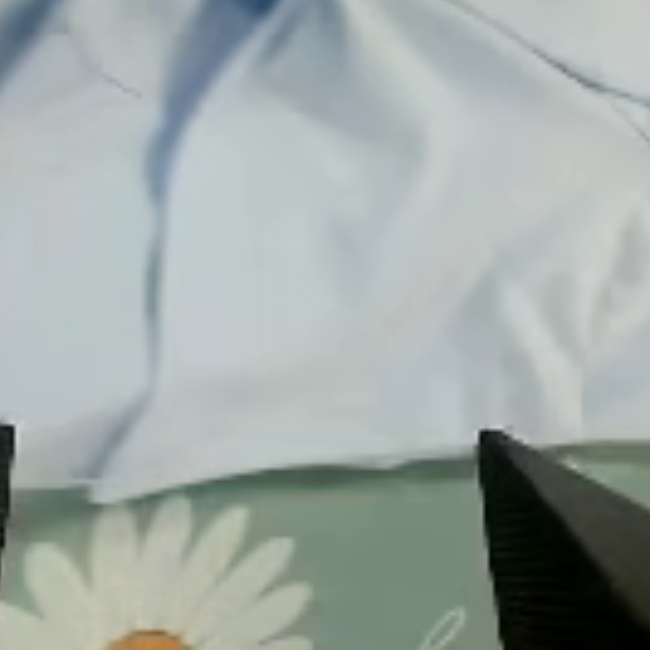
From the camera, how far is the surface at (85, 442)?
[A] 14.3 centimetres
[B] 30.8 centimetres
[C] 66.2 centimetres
B
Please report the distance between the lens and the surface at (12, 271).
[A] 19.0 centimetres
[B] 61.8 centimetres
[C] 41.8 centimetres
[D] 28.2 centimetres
D
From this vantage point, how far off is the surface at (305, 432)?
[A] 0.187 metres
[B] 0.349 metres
B
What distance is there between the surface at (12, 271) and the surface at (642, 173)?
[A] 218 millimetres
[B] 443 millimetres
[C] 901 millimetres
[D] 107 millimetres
A
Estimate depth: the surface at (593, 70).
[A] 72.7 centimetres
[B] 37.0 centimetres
B
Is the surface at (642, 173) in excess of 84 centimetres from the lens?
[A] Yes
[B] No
B
